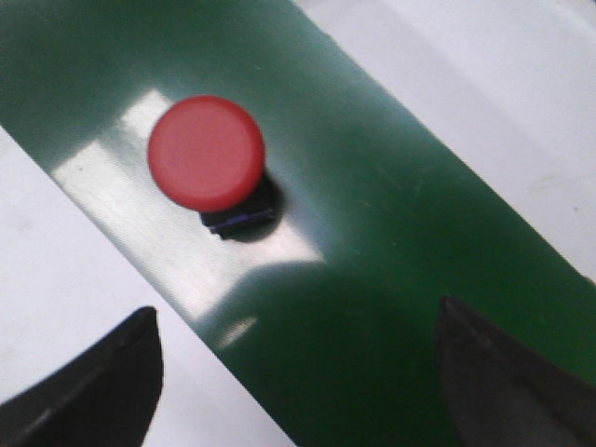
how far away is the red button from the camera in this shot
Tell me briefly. The camera is 13.9 centimetres from the red button.
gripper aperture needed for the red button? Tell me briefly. It measures about 3.5 centimetres.
